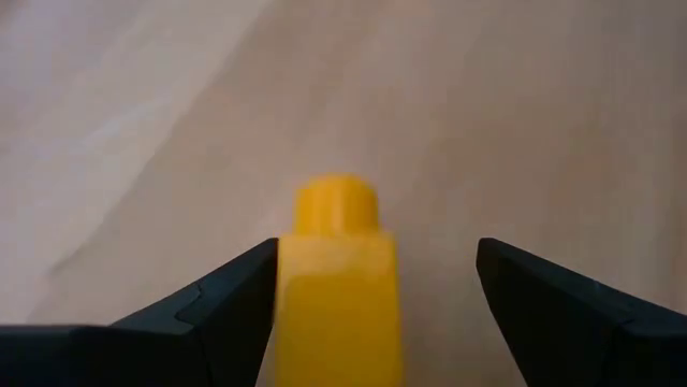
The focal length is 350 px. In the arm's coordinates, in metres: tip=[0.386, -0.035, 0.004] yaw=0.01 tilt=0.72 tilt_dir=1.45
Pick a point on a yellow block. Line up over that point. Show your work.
Yellow block: pixel (335, 284)
Where the gripper would land: (378, 258)
Offset right in the image ≈ -0.014 m
Offset up in the image ≈ -0.010 m
Image right, in the arm's axes = (cos(yaw), sin(yaw)) = (cos(0.01), sin(0.01)) = (1.000, 0.010)
Image up, in the arm's axes = (-sin(yaw), cos(yaw)) = (-0.010, 1.000)
Move = offset right × image right + offset up × image up = -0.014 × (1.000, 0.010) + (-0.010) × (-0.010, 1.000) = (-0.014, -0.010) m
New position = tip + move = (0.386, -0.035) + (-0.014, -0.010) = (0.372, -0.045) m
Distance to move = √((-0.014)² + (-0.010)²) = 0.017 m
Lined up before the move (within 0.02 m)? 0.017 < 0.02, so yes
